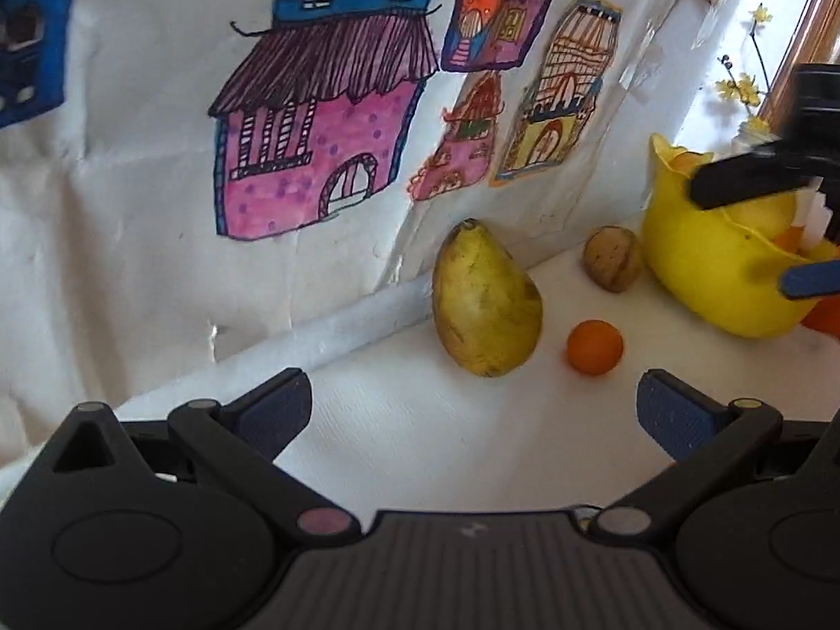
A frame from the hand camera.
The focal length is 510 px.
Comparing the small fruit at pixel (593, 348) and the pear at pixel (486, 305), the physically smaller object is the small fruit.
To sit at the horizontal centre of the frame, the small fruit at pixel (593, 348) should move left.
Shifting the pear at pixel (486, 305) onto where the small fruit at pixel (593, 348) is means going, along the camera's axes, 0.060 m to the right, 0.030 m down and 0.048 m forward.
